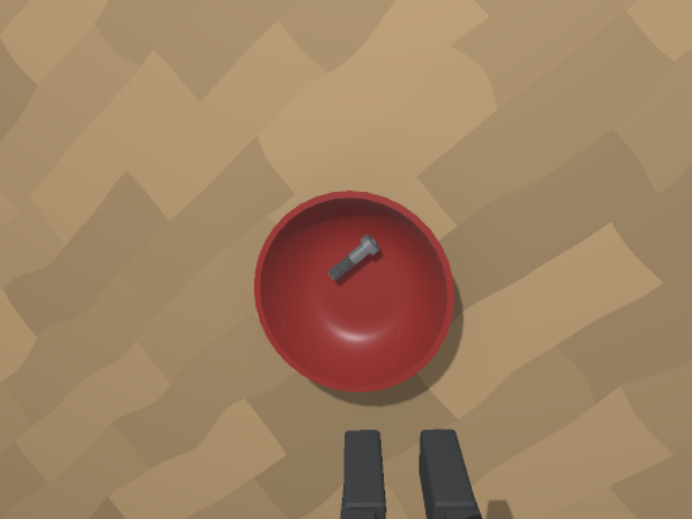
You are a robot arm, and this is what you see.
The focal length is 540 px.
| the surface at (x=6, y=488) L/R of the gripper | left |
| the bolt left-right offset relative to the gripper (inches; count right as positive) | -0.4 |
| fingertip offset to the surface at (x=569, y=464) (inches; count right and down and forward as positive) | (+3.6, +3.6, +4.0) |
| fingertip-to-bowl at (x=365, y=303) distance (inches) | 5.4 |
